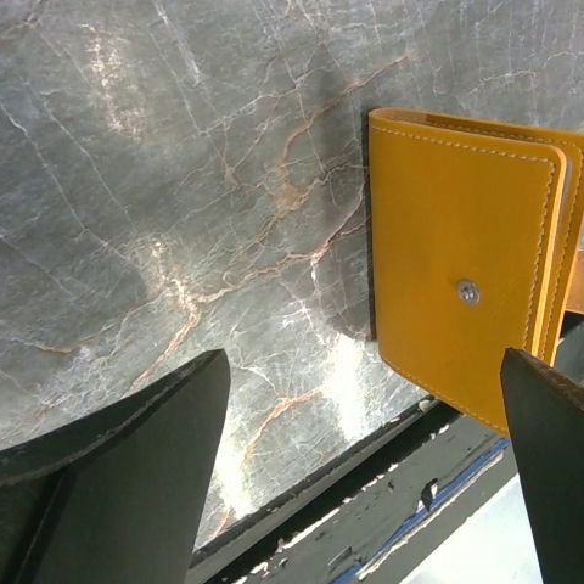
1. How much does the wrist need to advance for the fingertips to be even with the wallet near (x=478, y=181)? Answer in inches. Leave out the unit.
1.8
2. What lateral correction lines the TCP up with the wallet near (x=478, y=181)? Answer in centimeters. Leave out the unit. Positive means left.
-3.4
